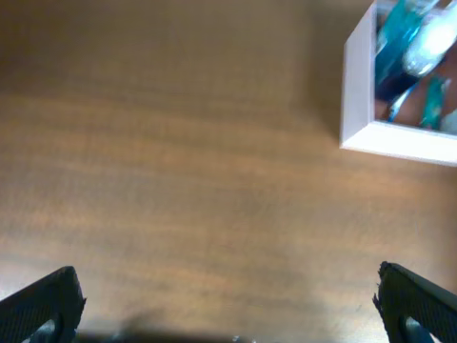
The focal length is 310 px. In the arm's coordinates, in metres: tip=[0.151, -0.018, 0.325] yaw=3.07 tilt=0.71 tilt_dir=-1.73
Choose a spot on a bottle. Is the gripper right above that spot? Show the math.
Bottle: pixel (434, 39)
Spot straight below the gripper: (213, 259)
Gap right in the picture: about 0.263 m
Gap up in the picture: about 0.265 m
Picture right, in the arm's axes = (cos(yaw), sin(yaw)) = (cos(3.07), sin(3.07)) = (-0.997, 0.072)
Picture up, in the arm's axes = (-sin(yaw), cos(yaw)) = (-0.072, -0.997)
Move = gap right * picture right + gap up * picture up = 0.263 * (-0.997, 0.072) + 0.265 * (-0.072, -0.997) = (-0.281, -0.245) m
Target = tip + move = (0.151, -0.018) + (-0.281, -0.245) = (-0.130, -0.263) m
Length of the move = sqrt((-0.281)^2 + (-0.245)^2) = 0.373 m
Lined up (within 0.02 m)? 0.373 >= 0.02, so no
